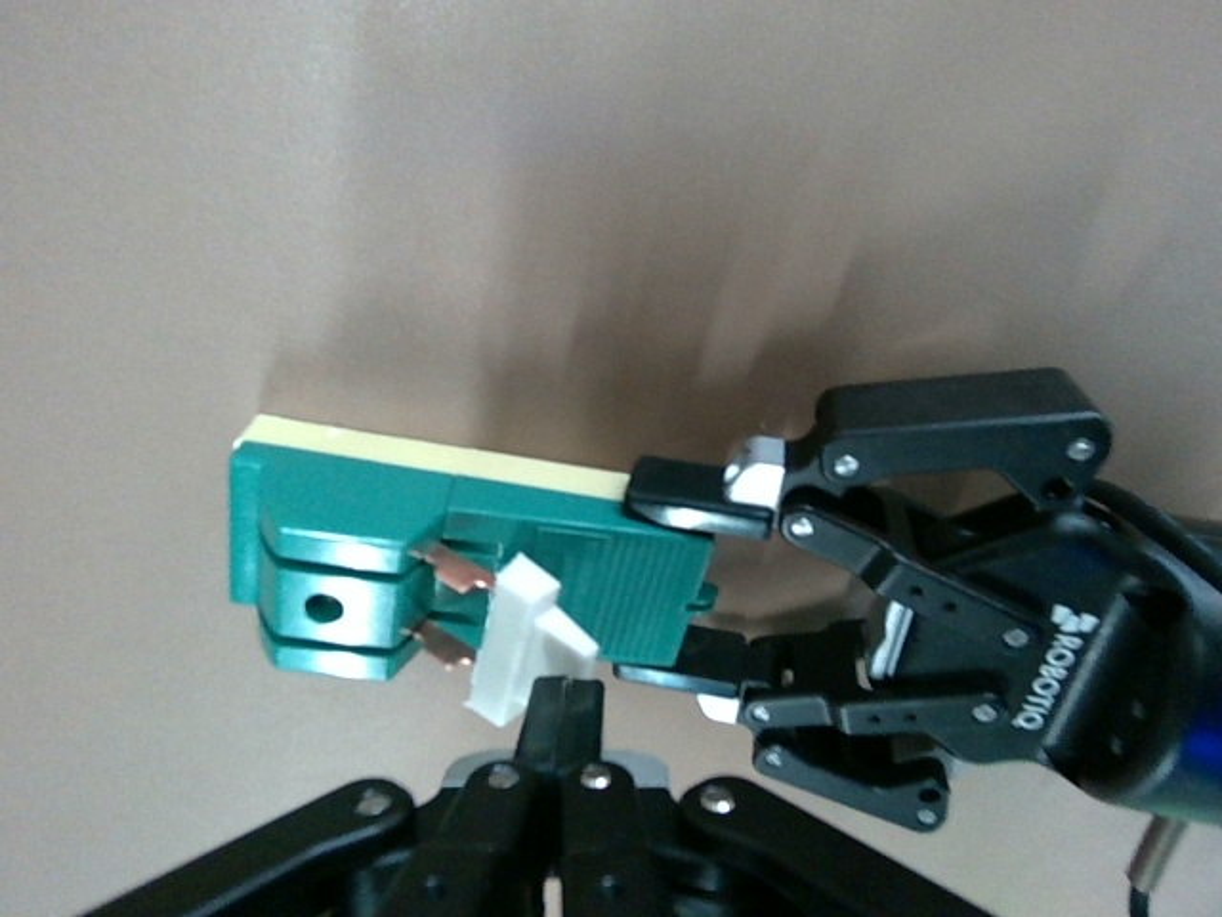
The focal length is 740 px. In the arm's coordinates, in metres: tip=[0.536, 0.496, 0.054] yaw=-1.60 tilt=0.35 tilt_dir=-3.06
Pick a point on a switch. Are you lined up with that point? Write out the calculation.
Switch: pixel (342, 553)
Where the gripper would land: (567, 630)
Error right in the picture ~ -0.047 m
Error up in the picture ~ 0.039 m
Picture right, in the arm's axes = (cos(yaw), sin(yaw)) = (cos(-1.60), sin(-1.60)) = (-0.029, -1.000)
Picture up, in the arm's axes = (-sin(yaw), cos(yaw)) = (1.000, -0.029)
Move = error right * picture right + error up * picture up = -0.047 * (-0.029, -1.000) + 0.039 * (1.000, -0.029) = (0.040, 0.046) m
New position = tip + move = (0.536, 0.496) + (0.040, 0.046) = (0.576, 0.542) m
Length of the move = sqrt(0.040**2 + 0.046**2) = 0.061 m
Lined up (within 0.02 m)? 0.061 >= 0.02, so no
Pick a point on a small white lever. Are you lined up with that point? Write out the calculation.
Small white lever: pixel (512, 639)
Where the gripper would land: (567, 630)
Error right in the picture ~ -0.011 m
Error up in the picture ~ 0.023 m
Picture right, in the arm's axes = (cos(yaw), sin(yaw)) = (cos(-1.60), sin(-1.60)) = (-0.029, -1.000)
Picture up, in the arm's axes = (-sin(yaw), cos(yaw)) = (1.000, -0.029)
Move = error right * picture right + error up * picture up = -0.011 * (-0.029, -1.000) + 0.023 * (1.000, -0.029) = (0.023, 0.010) m
New position = tip + move = (0.536, 0.496) + (0.023, 0.010) = (0.559, 0.506) m
Length of the move = sqrt(0.023**2 + 0.010**2) = 0.025 m
Lined up (within 0.02 m)? 0.025 >= 0.02, so no
